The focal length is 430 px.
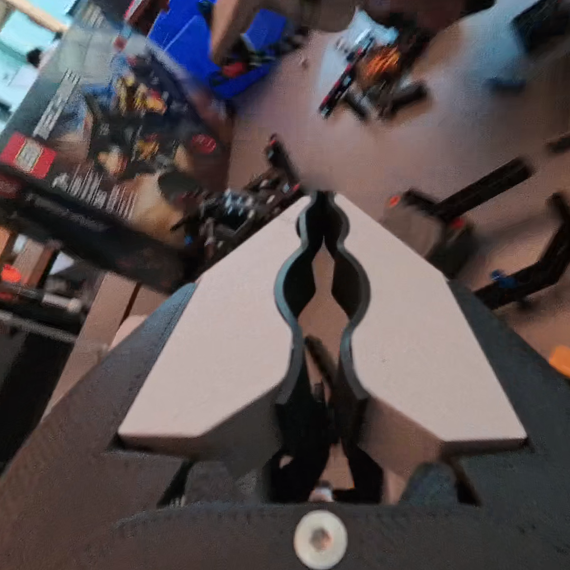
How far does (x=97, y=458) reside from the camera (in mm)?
67

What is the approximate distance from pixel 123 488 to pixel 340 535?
30mm

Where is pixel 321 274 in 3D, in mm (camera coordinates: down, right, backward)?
(-10, 26, -288)

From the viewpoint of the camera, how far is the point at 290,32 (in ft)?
1.634

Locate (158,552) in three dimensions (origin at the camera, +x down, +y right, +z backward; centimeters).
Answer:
(3.0, -1.4, -5.3)

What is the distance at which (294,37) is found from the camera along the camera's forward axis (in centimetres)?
47.9

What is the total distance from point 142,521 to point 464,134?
244 millimetres

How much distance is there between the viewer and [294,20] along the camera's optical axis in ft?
0.654

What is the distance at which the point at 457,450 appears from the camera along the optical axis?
63mm

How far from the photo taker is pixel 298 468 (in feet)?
0.762

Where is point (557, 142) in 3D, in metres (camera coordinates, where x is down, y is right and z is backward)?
(-0.067, 0.127, -0.179)

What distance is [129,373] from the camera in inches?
3.10

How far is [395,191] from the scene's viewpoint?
0.850 feet

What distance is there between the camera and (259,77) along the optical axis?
0.517 m
